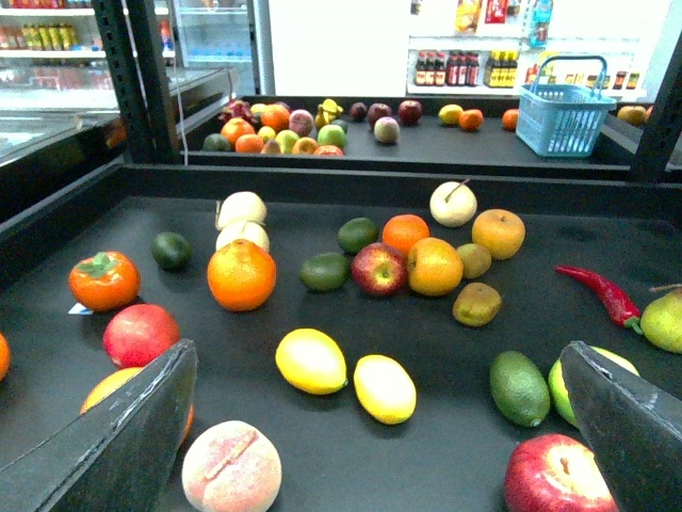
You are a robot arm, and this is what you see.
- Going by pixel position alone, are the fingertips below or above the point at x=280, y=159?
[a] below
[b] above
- [a] below
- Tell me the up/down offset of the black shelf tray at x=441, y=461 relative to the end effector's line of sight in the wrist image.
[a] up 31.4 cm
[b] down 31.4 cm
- [b] down 31.4 cm
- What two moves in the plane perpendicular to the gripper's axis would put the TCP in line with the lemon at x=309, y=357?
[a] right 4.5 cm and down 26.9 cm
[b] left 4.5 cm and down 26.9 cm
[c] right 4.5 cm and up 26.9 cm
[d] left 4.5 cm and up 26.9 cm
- [b] left 4.5 cm and down 26.9 cm
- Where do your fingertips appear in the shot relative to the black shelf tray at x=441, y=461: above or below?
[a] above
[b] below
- [a] above
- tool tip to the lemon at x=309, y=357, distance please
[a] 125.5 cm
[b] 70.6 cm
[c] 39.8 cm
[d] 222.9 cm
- [c] 39.8 cm
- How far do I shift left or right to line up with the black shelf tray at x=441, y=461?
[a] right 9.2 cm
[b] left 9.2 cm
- [a] right 9.2 cm
